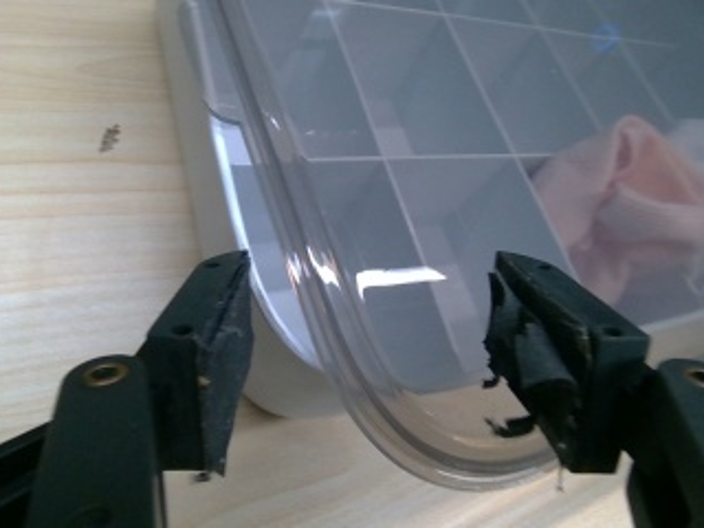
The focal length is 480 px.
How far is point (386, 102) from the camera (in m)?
0.248
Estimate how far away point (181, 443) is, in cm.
7.0
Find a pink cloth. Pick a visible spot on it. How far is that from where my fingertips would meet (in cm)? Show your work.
Where the fingertips would meet: at (370, 295), depth ≈ 11.4 cm
Pink cloth: at (636, 207), depth ≈ 17.4 cm
Forward = object depth - fingertip depth = 17.4 - 11.4 = 6.0 cm
Right of the fingertips ≈ 10.3 cm
Down from the fingertips ≈ -2.8 cm
Distance = sqrt(forward^2 + right^2 + down^2) = sqrt(6.0^2 + 10.3^2 + (-2.8)^2) = 12.2 cm
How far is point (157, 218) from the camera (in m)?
0.191
